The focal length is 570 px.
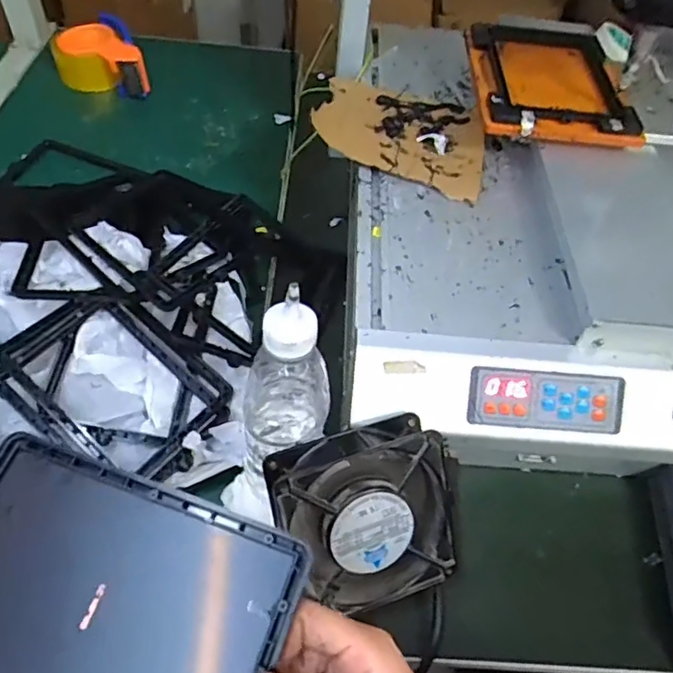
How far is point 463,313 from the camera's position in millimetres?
453

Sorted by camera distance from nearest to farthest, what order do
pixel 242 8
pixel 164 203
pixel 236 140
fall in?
pixel 164 203 < pixel 236 140 < pixel 242 8

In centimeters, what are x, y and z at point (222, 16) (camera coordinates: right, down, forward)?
(-41.6, -116.4, 208.5)

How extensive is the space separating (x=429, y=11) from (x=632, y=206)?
1.409m

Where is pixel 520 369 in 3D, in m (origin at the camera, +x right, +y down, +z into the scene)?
(0.137, 0.024, 0.427)

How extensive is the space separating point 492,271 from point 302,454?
22.4cm

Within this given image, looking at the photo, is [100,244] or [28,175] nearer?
[100,244]

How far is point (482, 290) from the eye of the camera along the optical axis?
0.473m

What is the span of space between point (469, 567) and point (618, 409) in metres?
0.170

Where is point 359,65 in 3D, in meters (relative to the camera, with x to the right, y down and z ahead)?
(0.027, -0.310, 0.656)

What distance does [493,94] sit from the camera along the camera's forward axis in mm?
545

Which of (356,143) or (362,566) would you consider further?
(356,143)

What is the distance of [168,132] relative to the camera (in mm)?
777

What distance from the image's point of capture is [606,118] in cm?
54.7

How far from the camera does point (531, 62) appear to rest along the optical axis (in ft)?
2.039

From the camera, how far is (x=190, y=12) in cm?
201.1

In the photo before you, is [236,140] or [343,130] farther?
[236,140]

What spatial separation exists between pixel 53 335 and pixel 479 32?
0.536 metres

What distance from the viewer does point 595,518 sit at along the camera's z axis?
484 mm

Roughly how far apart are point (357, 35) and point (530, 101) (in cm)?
20.7

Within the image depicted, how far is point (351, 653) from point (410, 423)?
18.9cm

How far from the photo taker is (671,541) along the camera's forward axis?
0.452m

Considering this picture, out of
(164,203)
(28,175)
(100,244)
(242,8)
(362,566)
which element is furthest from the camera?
(242,8)
